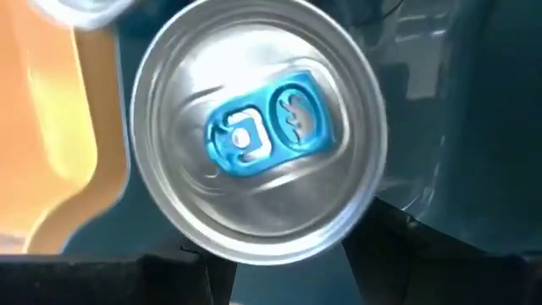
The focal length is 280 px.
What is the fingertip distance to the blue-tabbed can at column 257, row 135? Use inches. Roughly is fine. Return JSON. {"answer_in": 2}
